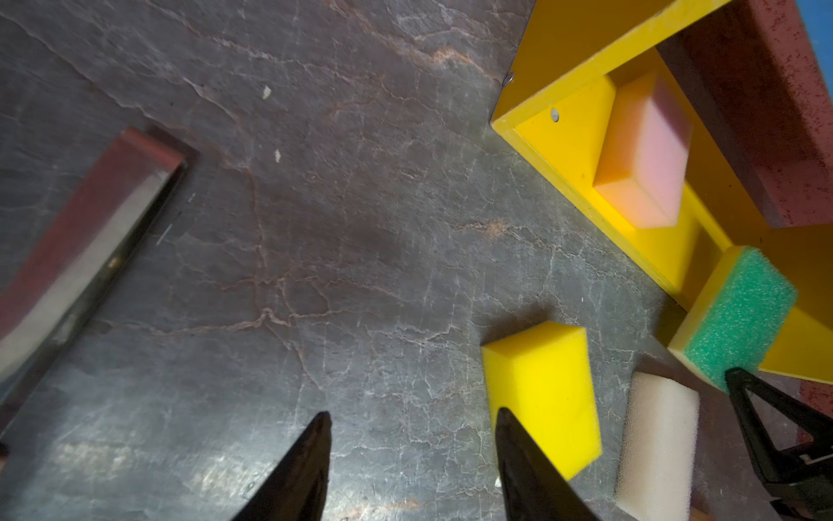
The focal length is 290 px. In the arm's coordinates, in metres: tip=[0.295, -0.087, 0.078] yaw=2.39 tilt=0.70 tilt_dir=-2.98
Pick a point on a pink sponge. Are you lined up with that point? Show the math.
Pink sponge: pixel (640, 172)
Where the gripper would land if lowered straight down: (349, 369)
Error right in the picture ≈ 0.207 m
Error up in the picture ≈ 0.120 m
Picture right, in the arm's axes = (cos(yaw), sin(yaw)) = (cos(2.39), sin(2.39)) = (-0.731, 0.683)
Picture up, in the arm's axes = (-sin(yaw), cos(yaw)) = (-0.683, -0.731)
Move = error right × picture right + error up × picture up = 0.207 × (-0.731, 0.683) + 0.120 × (-0.683, -0.731) = (-0.233, 0.054) m
Goal = tip + move = (0.295, -0.087) + (-0.233, 0.054) = (0.062, -0.033) m
Distance to move = √((-0.233)² + 0.054²) = 0.239 m
Lined up (within 0.02 m)? 0.239 ≥ 0.02, so no
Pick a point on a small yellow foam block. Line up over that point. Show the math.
Small yellow foam block: pixel (536, 364)
Where the gripper would land if lowered straight down: (349, 369)
Error right in the picture ≈ 0.107 m
Error up in the picture ≈ -0.003 m
Picture right, in the arm's axes = (cos(yaw), sin(yaw)) = (cos(2.39), sin(2.39)) = (-0.731, 0.683)
Picture up, in the arm's axes = (-sin(yaw), cos(yaw)) = (-0.683, -0.731)
Move = error right × picture right + error up × picture up = 0.107 × (-0.731, 0.683) + (-0.003) × (-0.683, -0.731) = (-0.076, 0.075) m
Goal = tip + move = (0.295, -0.087) + (-0.076, 0.075) = (0.219, -0.012) m
Distance to move = √((-0.076)² + 0.075²) = 0.107 m
Lined up to begin with (within 0.02 m)? 0.107 ≥ 0.02, so no
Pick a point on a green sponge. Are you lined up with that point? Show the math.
Green sponge: pixel (730, 328)
Where the gripper would land if lowered straight down: (349, 369)
Error right in the picture ≈ 0.339 m
Error up in the picture ≈ 0.003 m
Picture right, in the arm's axes = (cos(yaw), sin(yaw)) = (cos(2.39), sin(2.39)) = (-0.731, 0.683)
Picture up, in the arm's axes = (-sin(yaw), cos(yaw)) = (-0.683, -0.731)
Move = error right × picture right + error up × picture up = 0.339 × (-0.731, 0.683) + 0.003 × (-0.683, -0.731) = (-0.250, 0.229) m
Goal = tip + move = (0.295, -0.087) + (-0.250, 0.229) = (0.045, 0.142) m
Distance to move = √((-0.250)² + 0.229²) = 0.339 m
Lined up (within 0.02 m)? 0.339 ≥ 0.02, so no
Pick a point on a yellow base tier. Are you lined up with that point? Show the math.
Yellow base tier: pixel (565, 80)
Where the gripper would land if lowered straight down: (349, 369)
Error right in the picture ≈ 0.098 m
Error up in the picture ≈ 0.145 m
Picture right, in the arm's axes = (cos(yaw), sin(yaw)) = (cos(2.39), sin(2.39)) = (-0.731, 0.683)
Picture up, in the arm's axes = (-sin(yaw), cos(yaw)) = (-0.683, -0.731)
Move = error right × picture right + error up × picture up = 0.098 × (-0.731, 0.683) + 0.145 × (-0.683, -0.731) = (-0.171, -0.039) m
Goal = tip + move = (0.295, -0.087) + (-0.171, -0.039) = (0.124, -0.126) m
Distance to move = √((-0.171)² + (-0.039)²) = 0.175 m
Lined up (within 0.02 m)? 0.175 ≥ 0.02, so no
